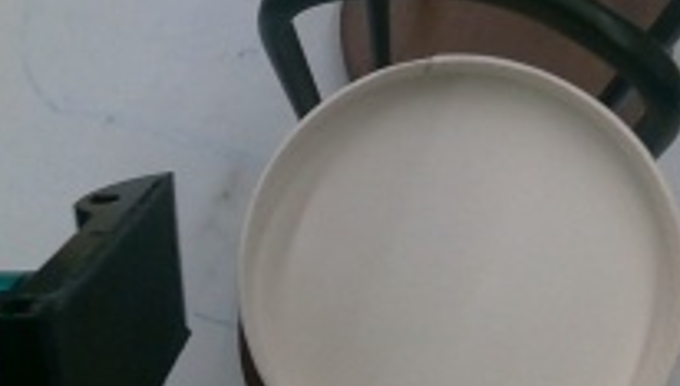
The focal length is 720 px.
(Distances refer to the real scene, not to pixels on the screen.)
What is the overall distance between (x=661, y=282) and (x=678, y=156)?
17.0 cm

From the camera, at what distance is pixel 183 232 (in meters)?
0.232

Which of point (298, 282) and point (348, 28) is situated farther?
point (348, 28)

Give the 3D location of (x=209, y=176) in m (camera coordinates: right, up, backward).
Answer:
(-0.042, 0.005, -0.236)

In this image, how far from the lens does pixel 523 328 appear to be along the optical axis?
73 mm

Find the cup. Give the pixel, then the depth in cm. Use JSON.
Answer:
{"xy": [463, 275], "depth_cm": 7.5}

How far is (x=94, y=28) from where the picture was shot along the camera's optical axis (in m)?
0.257

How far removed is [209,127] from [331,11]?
0.187ft

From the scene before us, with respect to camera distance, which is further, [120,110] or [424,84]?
[120,110]

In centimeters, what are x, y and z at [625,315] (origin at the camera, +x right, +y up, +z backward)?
(2.9, -1.2, -7.1)

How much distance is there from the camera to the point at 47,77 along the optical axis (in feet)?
0.830

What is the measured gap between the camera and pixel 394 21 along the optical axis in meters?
0.233

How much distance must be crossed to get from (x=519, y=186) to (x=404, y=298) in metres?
0.017

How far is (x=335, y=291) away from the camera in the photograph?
7.7cm

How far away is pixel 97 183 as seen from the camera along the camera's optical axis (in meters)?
0.240

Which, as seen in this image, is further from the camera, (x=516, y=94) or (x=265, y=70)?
(x=265, y=70)

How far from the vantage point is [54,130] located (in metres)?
0.247
